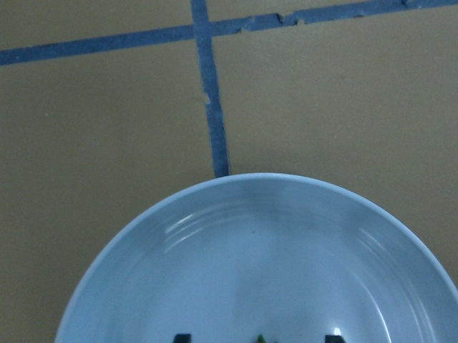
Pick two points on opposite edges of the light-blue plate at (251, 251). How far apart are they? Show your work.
Physical size ≈ 17.9 cm
Edges: (96, 258), (435, 258)
Apparent size = 435 - 96 = 339 px
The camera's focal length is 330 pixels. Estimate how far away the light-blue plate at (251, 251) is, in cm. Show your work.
Depth = focal length * physical size / apparent size = 330 * 17.9 / 339 = 17.4 cm
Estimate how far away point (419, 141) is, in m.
0.193
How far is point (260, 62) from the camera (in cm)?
20.0
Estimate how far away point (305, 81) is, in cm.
19.8
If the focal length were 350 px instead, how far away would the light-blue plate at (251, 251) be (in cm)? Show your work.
Depth = focal length * physical size / apparent size = 350 * 17.9 / 339 = 18.5 cm
